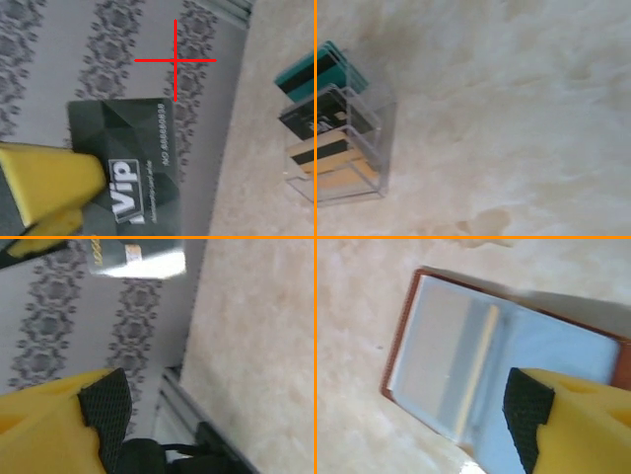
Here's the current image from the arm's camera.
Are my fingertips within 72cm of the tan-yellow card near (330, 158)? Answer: Yes.
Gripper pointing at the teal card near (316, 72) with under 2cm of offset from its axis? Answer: No.
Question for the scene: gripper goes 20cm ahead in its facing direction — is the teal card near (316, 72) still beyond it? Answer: Yes.
